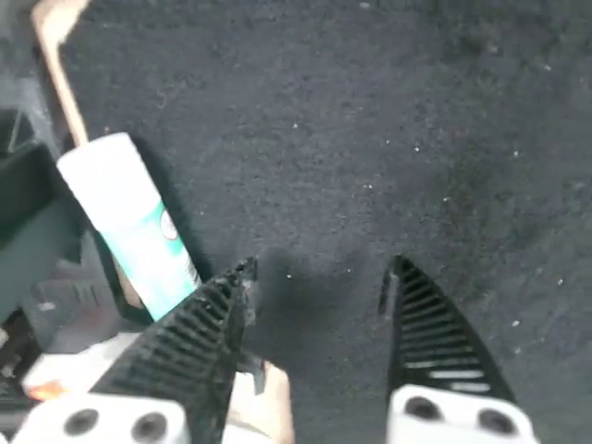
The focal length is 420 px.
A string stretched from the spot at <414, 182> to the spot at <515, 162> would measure 0.03 m.
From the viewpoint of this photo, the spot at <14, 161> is 0.11 m away.
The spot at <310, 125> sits 0.12 m from the camera.
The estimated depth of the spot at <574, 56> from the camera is 0.11 m.
